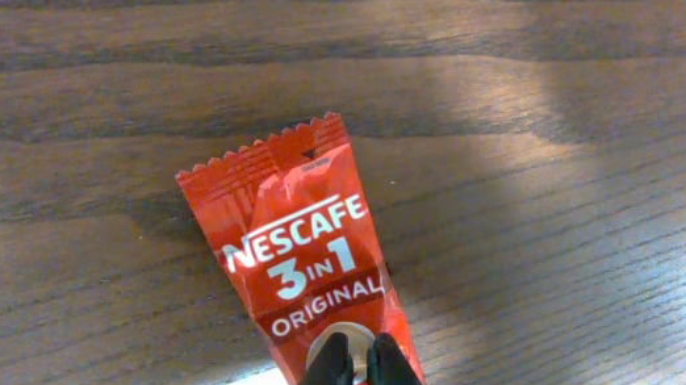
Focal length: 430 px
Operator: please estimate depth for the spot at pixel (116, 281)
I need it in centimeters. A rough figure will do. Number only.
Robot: 9
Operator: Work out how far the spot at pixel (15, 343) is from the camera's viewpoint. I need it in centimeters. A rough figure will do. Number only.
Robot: 8
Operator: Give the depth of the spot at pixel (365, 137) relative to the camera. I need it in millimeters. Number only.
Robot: 94
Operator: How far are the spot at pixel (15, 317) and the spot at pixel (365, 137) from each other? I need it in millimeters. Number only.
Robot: 78
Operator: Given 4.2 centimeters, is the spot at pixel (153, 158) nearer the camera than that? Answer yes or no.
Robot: no
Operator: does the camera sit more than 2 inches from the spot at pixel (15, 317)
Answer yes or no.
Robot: yes
